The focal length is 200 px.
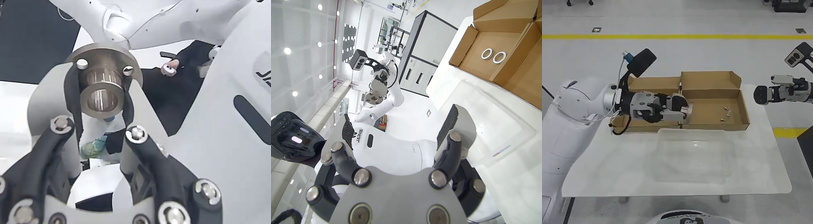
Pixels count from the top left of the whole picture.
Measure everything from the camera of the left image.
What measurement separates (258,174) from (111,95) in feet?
0.765

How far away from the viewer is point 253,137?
0.893 ft

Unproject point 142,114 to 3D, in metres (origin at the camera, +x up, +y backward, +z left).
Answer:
(-0.001, -0.106, -0.004)

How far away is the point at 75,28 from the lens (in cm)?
113.4

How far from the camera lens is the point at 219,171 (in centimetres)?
32.3

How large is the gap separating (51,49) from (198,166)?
45.73 inches

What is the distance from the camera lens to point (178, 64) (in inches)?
56.64

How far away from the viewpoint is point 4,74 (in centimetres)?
122.0

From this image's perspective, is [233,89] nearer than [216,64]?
Yes

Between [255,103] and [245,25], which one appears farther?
[245,25]

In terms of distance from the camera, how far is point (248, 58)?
26.6cm

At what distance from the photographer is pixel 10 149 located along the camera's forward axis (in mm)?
483

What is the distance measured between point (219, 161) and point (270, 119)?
0.101 meters

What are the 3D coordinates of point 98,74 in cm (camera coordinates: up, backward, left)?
(2.5, -13.1, 2.4)

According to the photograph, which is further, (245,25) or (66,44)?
(66,44)

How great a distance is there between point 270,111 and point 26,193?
0.261 meters

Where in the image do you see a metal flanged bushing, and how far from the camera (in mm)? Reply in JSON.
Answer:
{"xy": [99, 100], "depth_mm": 132}

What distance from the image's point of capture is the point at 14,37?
40.53 inches
